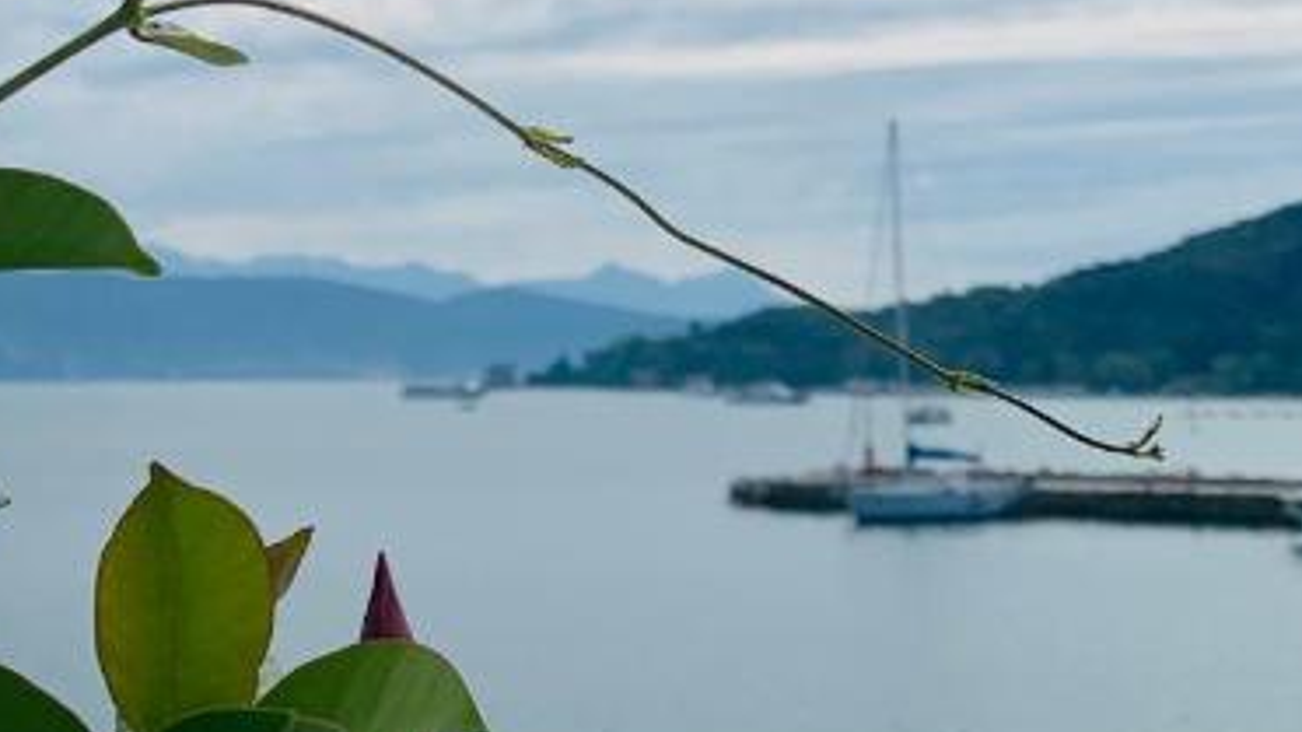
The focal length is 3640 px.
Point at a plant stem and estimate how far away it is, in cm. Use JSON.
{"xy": [656, 218], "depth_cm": 66.2}
